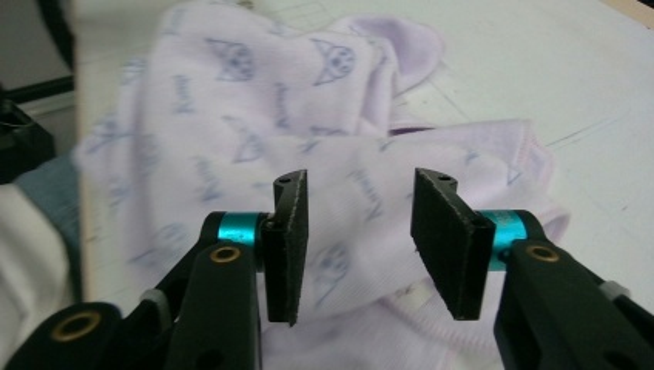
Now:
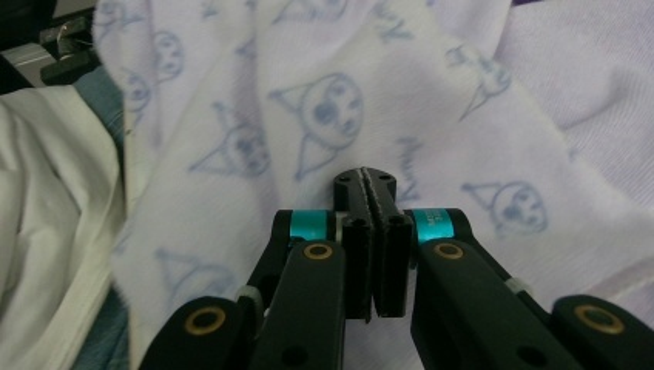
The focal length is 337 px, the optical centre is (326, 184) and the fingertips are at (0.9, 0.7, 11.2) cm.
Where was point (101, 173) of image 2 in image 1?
[47, 271]
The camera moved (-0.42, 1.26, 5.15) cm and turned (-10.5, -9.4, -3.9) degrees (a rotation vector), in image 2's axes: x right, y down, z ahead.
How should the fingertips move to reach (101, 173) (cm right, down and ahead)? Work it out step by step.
In image 1: (47, 271)
Lens distortion: small
With the camera's turn undone = (47, 271) rotated by (10.5, 9.4, 3.9) degrees = (132, 187)
Disparity in x = 132 - 101 = 31 px
Pixels from centre = 132 - 326 = -194 px
Depth = (focal length · move right - pixels from centre · move ahead) / disparity = (337 · (-0.42) - (-194) · 5.15) / 31 = (-141.54 - (-999.1)) / 31 = 857.56 / 31 = 27.7 cm
Right of the camera ≈ -18.8 cm
Down from the camera ≈ -0.9 cm
From the fingertips = (right, down, depth) - fingertips = (-18.8, -0.9, 27.7) - (0.9, 0.7, 11.2) = (-19.7, -1.6, 16.5) cm
Between the fingers? no
